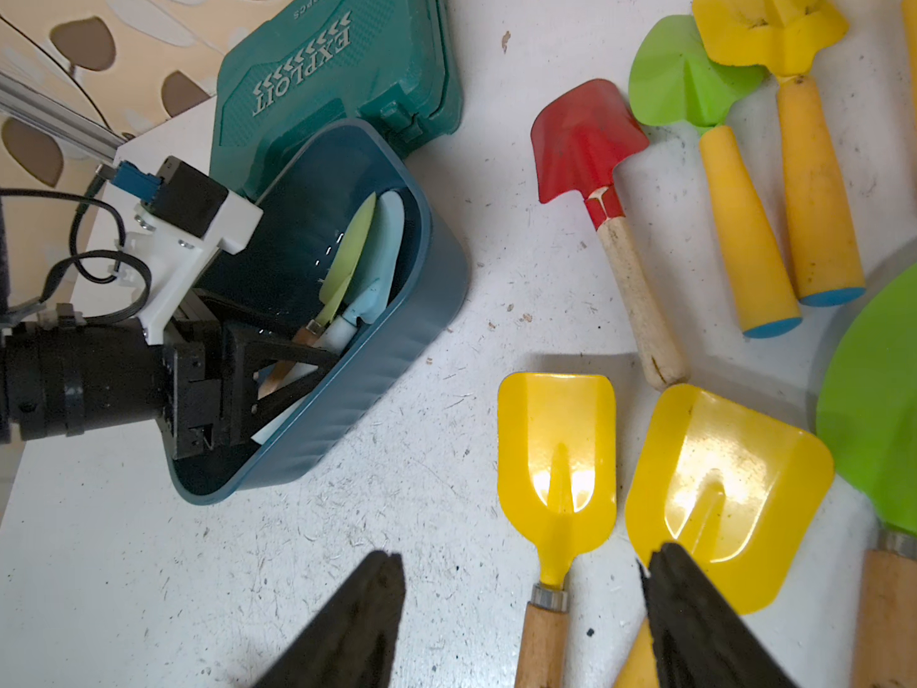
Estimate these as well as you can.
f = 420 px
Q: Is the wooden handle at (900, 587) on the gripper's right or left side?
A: right
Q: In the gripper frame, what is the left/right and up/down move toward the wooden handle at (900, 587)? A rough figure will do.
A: 0.14 metres right, 0.06 metres down
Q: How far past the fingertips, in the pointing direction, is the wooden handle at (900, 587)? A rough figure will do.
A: 0.04 metres
